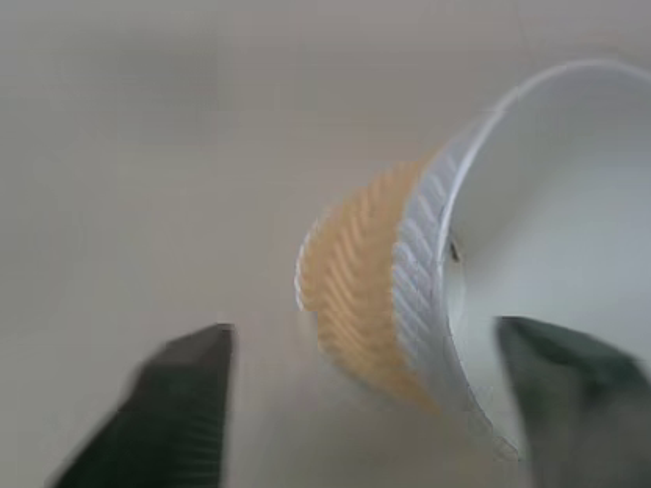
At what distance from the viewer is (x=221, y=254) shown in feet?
0.593

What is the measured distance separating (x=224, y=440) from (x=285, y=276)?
0.101 meters

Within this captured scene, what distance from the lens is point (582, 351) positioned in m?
0.084

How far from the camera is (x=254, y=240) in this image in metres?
0.185

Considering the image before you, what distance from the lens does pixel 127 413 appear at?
0.248ft

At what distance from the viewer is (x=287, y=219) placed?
0.626ft

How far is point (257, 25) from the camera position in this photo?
193 mm

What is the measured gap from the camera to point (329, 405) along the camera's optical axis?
17.7 cm

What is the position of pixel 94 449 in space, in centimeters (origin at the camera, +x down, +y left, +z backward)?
(2.5, 2.8, -7.1)

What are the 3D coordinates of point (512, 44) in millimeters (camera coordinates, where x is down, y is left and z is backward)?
(-74, -70, -237)

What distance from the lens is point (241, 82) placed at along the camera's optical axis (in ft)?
0.623

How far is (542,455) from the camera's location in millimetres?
79

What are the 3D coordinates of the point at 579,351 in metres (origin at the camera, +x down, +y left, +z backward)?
(0.015, -0.035, -0.084)
